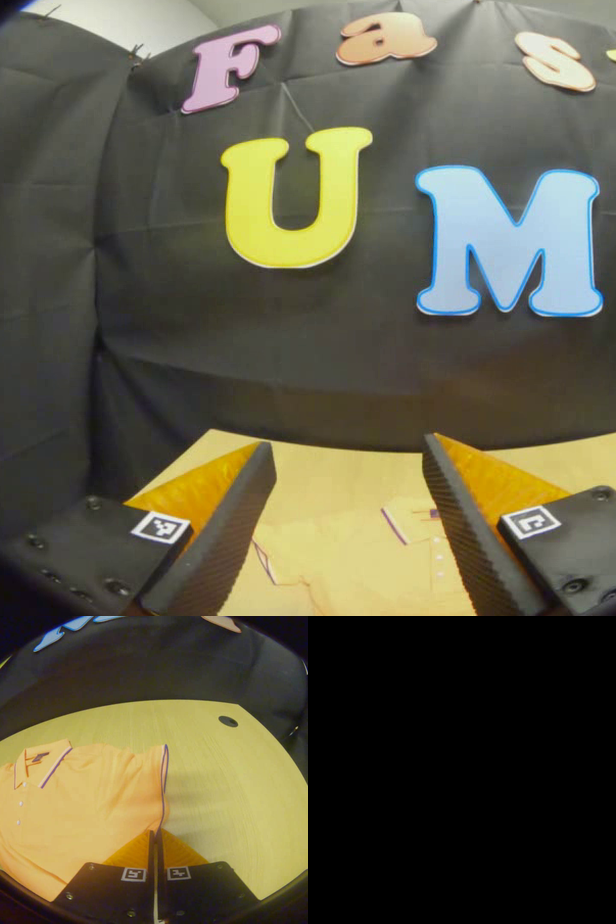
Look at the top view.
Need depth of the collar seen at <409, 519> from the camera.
0.444m, roughly.
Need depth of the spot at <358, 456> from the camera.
0.681m, roughly.
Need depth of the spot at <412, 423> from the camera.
0.667m, roughly.
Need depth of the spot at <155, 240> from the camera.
0.889m, roughly.
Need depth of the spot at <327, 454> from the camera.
0.696m, roughly.
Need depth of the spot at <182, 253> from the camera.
0.845m, roughly.
